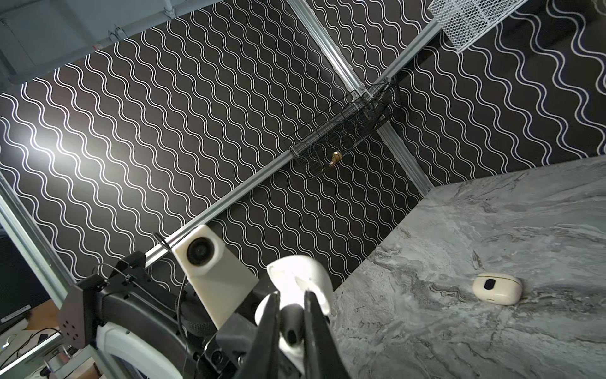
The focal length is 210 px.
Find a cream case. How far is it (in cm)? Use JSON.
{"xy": [497, 289], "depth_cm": 29.7}
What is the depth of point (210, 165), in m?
0.651
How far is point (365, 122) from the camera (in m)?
0.775
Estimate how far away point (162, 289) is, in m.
0.324
